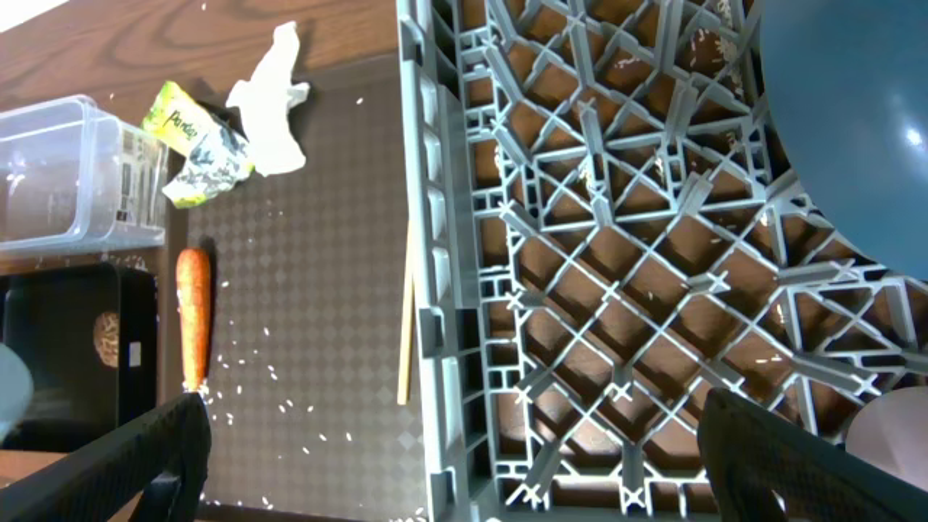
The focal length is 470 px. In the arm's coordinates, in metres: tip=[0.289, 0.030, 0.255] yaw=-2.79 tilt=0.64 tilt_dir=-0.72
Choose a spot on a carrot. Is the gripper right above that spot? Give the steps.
Carrot: pixel (192, 260)
Spot straight below the gripper: (583, 351)
Gap right in the picture ≈ -0.356 m
Gap up in the picture ≈ 0.076 m
Picture right, in the arm's axes = (cos(yaw), sin(yaw)) = (cos(-2.79), sin(-2.79)) = (-0.939, -0.344)
Picture up, in the arm's axes = (-sin(yaw), cos(yaw)) = (0.344, -0.939)
Move = gap right × picture right + gap up × picture up = -0.356 × (-0.939, -0.344) + 0.076 × (0.344, -0.939) = (0.360, 0.051) m
Goal = tip + move = (0.289, 0.030) + (0.360, 0.051) = (0.649, 0.081) m
Length of the move = √(0.360² + 0.051²) = 0.364 m
Lined up (within 0.02 m)? 0.364 ≥ 0.02, so no
